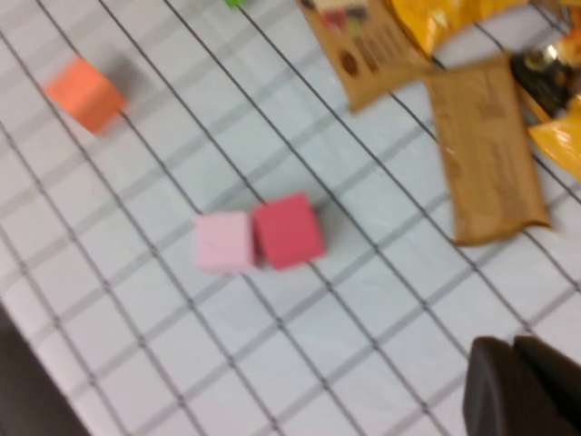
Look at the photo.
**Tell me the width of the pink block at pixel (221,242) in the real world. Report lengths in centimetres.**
3.8 centimetres

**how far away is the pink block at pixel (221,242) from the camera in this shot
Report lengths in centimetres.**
34.4 centimetres

